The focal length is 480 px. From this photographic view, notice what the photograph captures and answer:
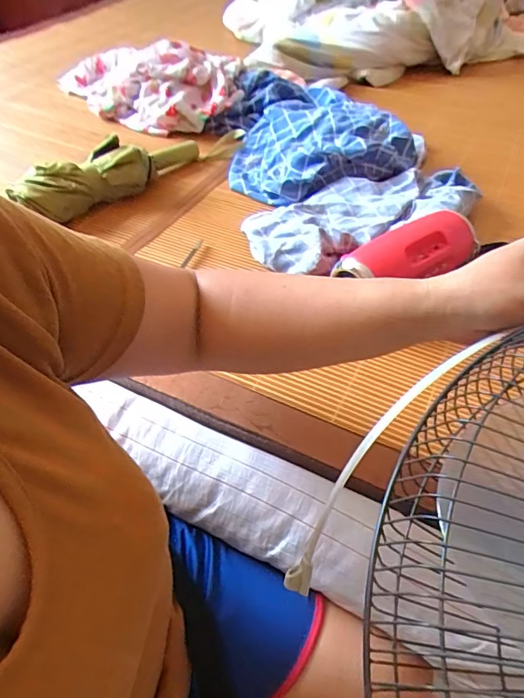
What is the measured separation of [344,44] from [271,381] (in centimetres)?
104.3

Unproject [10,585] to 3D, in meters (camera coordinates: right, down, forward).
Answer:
(-0.116, 0.109, 0.220)

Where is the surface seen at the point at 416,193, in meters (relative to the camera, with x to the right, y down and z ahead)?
(0.227, -0.230, 0.702)

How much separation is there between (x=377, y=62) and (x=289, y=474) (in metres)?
1.09

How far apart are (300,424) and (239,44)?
1297 mm

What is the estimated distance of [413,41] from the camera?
1.11 m

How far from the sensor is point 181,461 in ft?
1.59

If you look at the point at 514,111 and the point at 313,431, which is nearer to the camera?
the point at 313,431

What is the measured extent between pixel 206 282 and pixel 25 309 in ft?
0.56

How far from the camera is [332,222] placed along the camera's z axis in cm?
68.9

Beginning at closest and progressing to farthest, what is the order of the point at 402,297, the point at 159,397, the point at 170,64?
the point at 402,297
the point at 159,397
the point at 170,64

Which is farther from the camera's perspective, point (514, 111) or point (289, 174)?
point (514, 111)

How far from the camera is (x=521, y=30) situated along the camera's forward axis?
4.042 feet

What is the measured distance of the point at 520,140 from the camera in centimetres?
90.1

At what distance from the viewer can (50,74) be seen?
3.638 feet

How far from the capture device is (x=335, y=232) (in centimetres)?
64.7

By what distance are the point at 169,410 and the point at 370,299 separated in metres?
0.25

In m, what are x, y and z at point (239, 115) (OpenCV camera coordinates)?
(-0.043, -0.455, 0.928)

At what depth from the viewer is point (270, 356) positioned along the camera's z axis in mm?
388

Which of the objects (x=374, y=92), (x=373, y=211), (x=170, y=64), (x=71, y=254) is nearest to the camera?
(x=71, y=254)

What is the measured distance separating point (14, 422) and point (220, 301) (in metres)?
0.19

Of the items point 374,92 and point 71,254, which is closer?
point 71,254

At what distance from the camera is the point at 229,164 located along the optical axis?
2.765 ft
